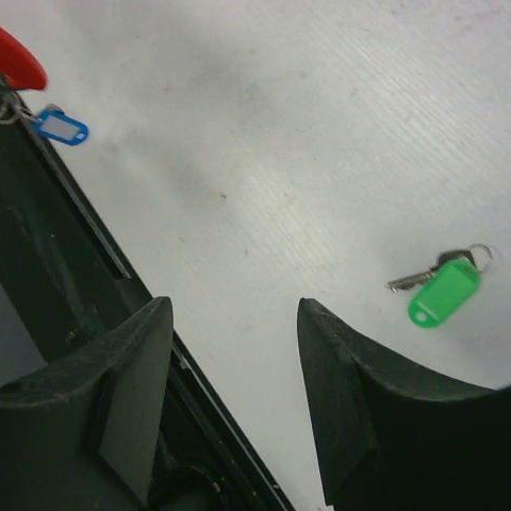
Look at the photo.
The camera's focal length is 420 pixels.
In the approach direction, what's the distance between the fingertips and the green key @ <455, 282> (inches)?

About 2.5in.

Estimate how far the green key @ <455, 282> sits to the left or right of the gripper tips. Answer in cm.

Right by 12.8cm.

